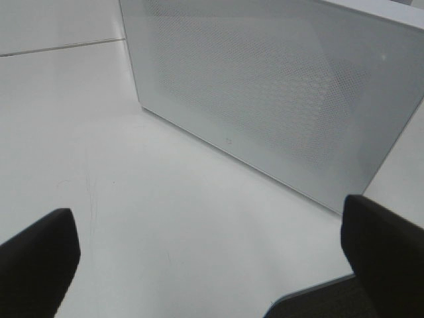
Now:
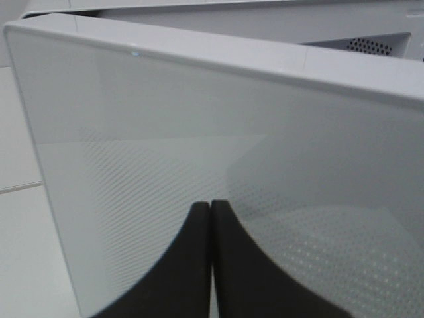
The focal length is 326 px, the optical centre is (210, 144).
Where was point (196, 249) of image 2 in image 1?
on the gripper
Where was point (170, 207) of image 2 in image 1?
[176, 21]
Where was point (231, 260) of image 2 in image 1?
on the gripper
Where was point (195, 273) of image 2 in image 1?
on the gripper
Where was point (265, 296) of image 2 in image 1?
on the gripper
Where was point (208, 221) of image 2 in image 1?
on the gripper
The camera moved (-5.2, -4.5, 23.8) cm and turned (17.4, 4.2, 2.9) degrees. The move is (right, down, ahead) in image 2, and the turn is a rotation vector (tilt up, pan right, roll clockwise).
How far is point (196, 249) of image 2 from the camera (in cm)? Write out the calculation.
Match in image 1: it moves with the camera, so can't triangulate
Estimated depth ~ 8.6 cm
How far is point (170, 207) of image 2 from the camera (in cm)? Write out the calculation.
Match in image 1: (176, 21)
Lens distortion: small
Without the rotation = (176, 21) rotated by (-17.4, -4.2, -2.9) degrees = (151, 127)
Disparity in y = 127 - 207 = -80 px
Pixels from centre = 127 - 144 = -17 px
Depth = (focal length * move down - pixels from centre * move ahead) / disparity = (326 * (-4.5) - (-17) * 23.8) / (-80) = (-1467 - (-404.6)) / (-80) = -1062.4 / (-80) = 13.3 cm
